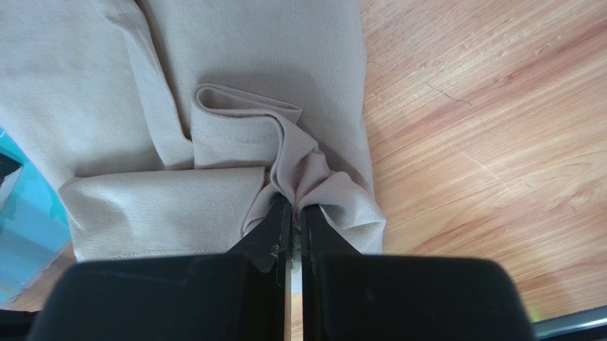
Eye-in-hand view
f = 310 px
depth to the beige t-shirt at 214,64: 14.7 cm.
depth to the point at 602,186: 18.6 cm.
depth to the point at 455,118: 16.3 cm.
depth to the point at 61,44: 14.6 cm.
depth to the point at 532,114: 16.0 cm.
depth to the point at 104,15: 13.6 cm.
